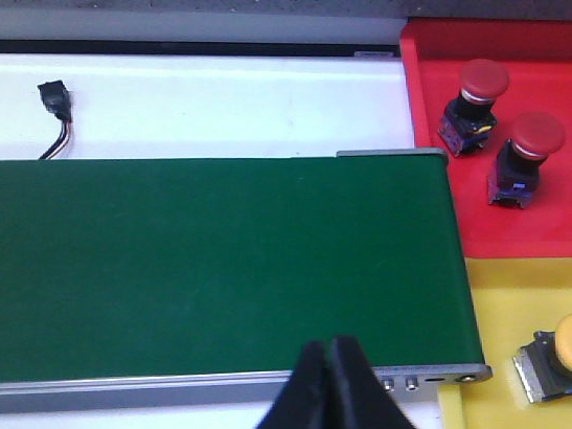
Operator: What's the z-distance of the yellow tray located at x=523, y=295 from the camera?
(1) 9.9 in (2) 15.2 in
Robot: (2)
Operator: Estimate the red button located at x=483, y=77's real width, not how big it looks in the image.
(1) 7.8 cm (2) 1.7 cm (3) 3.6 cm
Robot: (3)
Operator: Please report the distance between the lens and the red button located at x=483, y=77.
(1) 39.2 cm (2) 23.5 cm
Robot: (1)
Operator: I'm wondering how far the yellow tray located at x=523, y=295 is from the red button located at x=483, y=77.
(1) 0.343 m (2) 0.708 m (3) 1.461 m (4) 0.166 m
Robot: (4)
